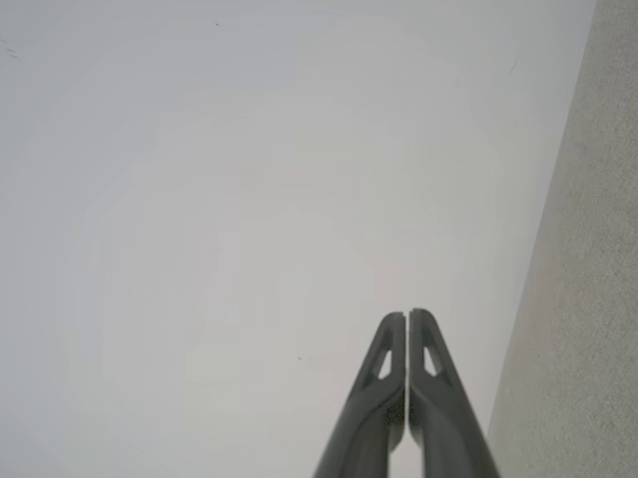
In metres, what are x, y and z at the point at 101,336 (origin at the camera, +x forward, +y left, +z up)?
(0.653, 0.308, -0.141)

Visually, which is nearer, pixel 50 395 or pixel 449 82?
pixel 449 82

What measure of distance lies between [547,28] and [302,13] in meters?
0.272

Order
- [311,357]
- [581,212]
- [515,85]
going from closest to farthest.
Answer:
[581,212] < [515,85] < [311,357]

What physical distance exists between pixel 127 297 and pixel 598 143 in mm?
598

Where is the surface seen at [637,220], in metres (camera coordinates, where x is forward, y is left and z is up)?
(0.194, -0.169, 0.011)

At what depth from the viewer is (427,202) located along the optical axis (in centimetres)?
51.8

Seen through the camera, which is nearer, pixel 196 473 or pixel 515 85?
pixel 515 85

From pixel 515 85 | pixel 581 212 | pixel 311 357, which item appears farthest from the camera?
pixel 311 357

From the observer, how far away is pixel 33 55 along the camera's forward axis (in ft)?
1.660

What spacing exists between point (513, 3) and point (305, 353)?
1.748 feet

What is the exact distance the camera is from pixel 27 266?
619mm

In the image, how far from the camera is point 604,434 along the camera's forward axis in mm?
214

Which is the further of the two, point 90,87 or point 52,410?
point 52,410

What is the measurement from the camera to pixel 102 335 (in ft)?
2.136

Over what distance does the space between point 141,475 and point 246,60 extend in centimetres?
70.3

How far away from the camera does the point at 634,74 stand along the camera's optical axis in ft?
0.681

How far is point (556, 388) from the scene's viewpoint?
28.6cm

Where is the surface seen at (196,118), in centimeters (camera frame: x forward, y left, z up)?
(51.2, 13.7, 13.8)

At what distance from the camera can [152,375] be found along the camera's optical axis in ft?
2.206

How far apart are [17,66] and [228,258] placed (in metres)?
0.309

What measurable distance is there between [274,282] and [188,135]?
21.3 cm

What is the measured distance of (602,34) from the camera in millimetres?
255
